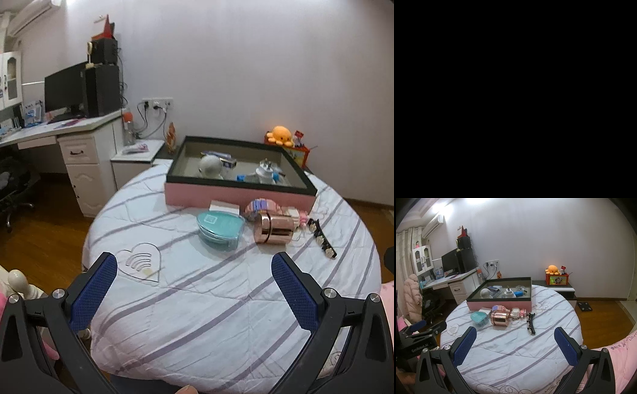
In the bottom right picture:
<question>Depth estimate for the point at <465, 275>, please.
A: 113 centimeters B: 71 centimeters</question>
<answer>A</answer>
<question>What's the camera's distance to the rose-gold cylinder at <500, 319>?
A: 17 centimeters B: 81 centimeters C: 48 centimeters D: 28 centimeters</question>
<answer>D</answer>
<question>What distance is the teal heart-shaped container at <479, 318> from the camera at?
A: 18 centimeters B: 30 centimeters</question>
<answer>B</answer>
